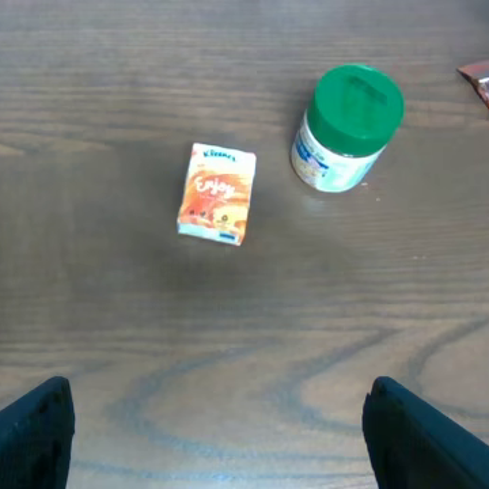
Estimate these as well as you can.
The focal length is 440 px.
Tell me the along-axis distance from the gripper's tips to the green-lidded jar. Use a full sentence.
Answer:
Depth-wise, along the approach, the green-lidded jar lies in front of the fingers by 248 millimetres.
what correction lines the end effector up with the green-lidded jar? horizontal and vertical
Use a full sentence.
Answer:
The in-plane displacement between the gripper axis and the green-lidded jar amounts to 97 millimetres right and 18 millimetres up.
